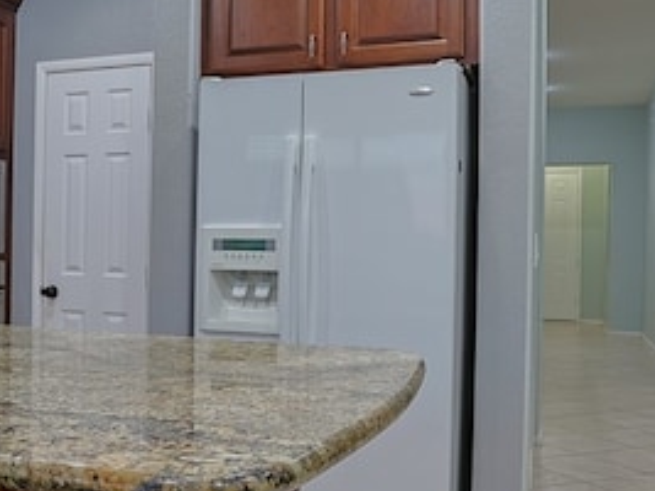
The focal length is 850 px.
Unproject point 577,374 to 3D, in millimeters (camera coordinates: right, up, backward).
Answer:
(2177, -1145, -7773)

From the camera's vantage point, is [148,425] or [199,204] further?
[199,204]

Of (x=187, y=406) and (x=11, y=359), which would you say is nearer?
(x=187, y=406)

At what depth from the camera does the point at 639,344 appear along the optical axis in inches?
395

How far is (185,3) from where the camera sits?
3.22 metres

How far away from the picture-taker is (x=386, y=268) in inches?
113

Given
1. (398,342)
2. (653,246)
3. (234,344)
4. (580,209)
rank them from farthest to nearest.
(580,209) > (653,246) > (398,342) > (234,344)

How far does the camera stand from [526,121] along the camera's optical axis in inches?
113

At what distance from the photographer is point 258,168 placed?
3.02 metres

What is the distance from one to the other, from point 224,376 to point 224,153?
1.70 metres

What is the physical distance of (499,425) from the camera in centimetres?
290

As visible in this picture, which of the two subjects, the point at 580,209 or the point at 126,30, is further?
the point at 580,209

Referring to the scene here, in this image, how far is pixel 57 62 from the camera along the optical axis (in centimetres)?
426

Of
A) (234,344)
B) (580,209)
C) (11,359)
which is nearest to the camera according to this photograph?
(11,359)

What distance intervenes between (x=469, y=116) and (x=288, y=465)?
2314 mm

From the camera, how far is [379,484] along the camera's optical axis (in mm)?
2818

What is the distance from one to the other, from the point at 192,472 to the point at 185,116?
2.52m

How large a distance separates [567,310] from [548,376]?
5.18 meters

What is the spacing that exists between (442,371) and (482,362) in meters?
0.19

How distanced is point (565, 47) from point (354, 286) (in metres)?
5.75

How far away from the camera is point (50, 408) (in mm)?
1123

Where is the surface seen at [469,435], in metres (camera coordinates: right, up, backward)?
(0.48, -0.66, -3.01)

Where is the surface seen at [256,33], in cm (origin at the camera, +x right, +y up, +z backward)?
(-27, 79, -316)
